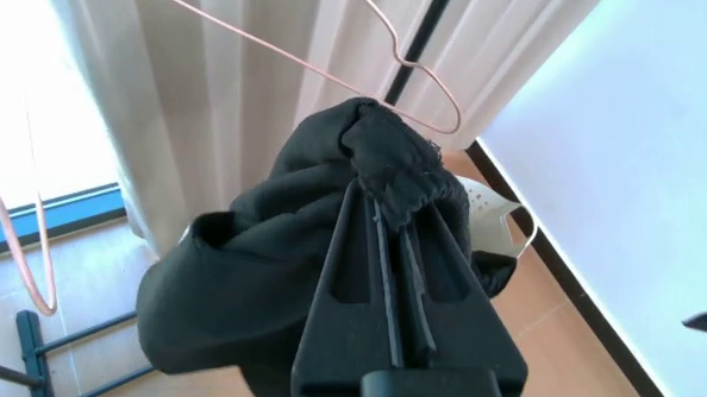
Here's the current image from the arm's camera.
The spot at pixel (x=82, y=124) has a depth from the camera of 3.4 ft.
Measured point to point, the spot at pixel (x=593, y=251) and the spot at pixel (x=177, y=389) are 5.0 ft apart.
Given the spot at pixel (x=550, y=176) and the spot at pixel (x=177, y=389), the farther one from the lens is the spot at pixel (x=550, y=176).
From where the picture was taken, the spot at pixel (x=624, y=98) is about 4.1 ft away.
